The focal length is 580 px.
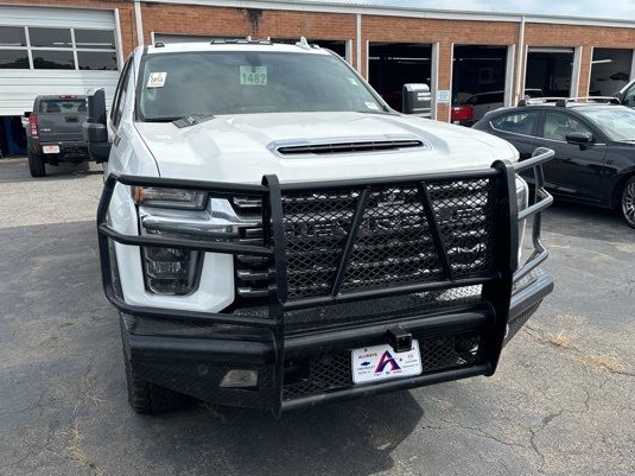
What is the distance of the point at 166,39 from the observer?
18433 mm

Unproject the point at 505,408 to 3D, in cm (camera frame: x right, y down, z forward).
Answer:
(105, 95, 319)

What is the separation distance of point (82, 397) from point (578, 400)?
9.42ft

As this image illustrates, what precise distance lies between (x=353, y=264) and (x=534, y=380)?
180 centimetres

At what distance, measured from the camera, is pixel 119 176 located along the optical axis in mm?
2277

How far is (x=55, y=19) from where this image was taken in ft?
56.8

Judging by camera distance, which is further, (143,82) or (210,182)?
(143,82)

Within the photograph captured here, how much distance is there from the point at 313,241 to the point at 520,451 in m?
1.53

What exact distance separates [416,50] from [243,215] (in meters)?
27.2

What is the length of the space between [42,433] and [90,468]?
18.7 inches

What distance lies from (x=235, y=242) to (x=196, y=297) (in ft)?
0.94

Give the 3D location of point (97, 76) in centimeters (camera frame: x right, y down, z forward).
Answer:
(-687, -505, 1817)

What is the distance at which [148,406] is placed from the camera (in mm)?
3007

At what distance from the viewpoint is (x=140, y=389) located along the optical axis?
293cm

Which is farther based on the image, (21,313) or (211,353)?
(21,313)

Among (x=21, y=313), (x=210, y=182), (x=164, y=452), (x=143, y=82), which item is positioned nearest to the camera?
(x=210, y=182)

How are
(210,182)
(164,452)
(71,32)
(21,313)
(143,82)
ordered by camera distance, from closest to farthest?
(210,182)
(164,452)
(143,82)
(21,313)
(71,32)

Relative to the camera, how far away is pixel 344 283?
7.84 ft

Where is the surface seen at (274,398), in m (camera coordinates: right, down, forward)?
(-0.17, 0.65, 2.32)

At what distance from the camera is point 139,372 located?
243 centimetres

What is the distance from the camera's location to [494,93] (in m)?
25.1

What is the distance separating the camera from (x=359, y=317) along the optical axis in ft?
7.89

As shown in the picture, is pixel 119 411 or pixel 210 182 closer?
pixel 210 182
